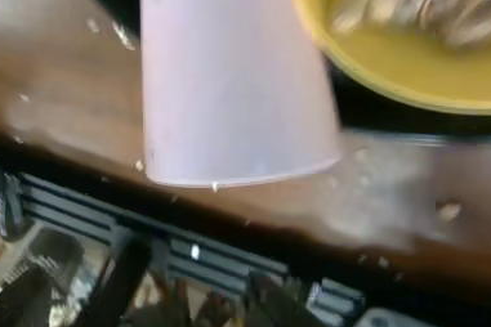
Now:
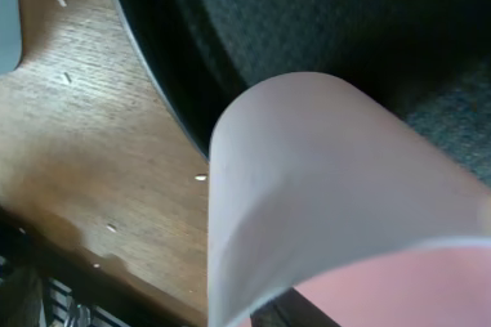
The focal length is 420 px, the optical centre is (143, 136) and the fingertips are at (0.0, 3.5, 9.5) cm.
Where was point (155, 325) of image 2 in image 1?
[79, 181]
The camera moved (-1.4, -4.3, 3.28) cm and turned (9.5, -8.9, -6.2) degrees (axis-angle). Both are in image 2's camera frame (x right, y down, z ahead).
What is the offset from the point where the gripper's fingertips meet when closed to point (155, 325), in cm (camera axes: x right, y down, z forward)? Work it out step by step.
Match in image 1: (79, 181)
Lens distortion: small
With the camera's turn undone = (79, 181) rotated by (-9.5, 8.9, 6.2) degrees = (135, 248)
Shift in y = 248 - 325 = -77 px
Pixels from centre = 248 - 136 = 112 px
Depth = (focal length * move down - pixels from centre * move ahead) / shift = (420 * (-4.3) - 112 * 3.28) / (-77) = (-1806 - 367.36) / (-77) = -2173.36 / (-77) = 28.2 cm
Right of the camera = (x - centre x) * depth / focal length = (155 - 143) * 28.2 / 420 = 0.8 cm
Down from the camera = (y - centre y) * depth / focal length = (325 - 136) * 28.2 / 420 = 12.7 cm
Offset = (right, down, depth) - fingertips = (0.8, 12.7, 28.2) - (0.0, 3.5, 9.5) = (0.8, 9.2, 18.7) cm
Between the fingers? no
